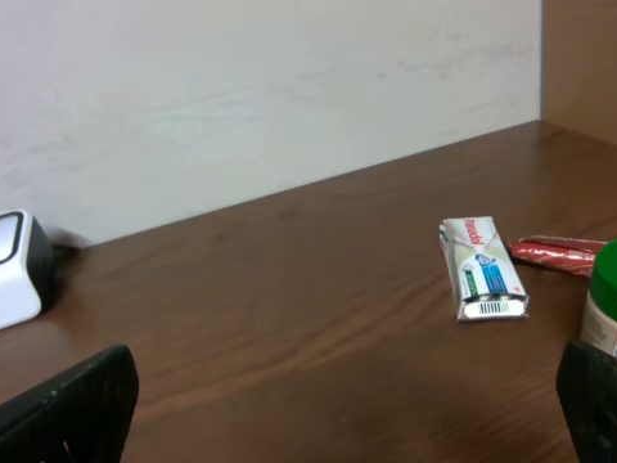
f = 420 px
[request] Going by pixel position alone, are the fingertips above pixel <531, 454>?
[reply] Yes.
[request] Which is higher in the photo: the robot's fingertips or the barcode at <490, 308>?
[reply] The barcode at <490, 308>.
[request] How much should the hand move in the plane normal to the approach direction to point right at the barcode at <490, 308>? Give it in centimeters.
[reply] Right by 11.3 cm and down by 11.6 cm.
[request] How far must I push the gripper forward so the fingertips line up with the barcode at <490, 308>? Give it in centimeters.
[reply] About 19.5 cm.
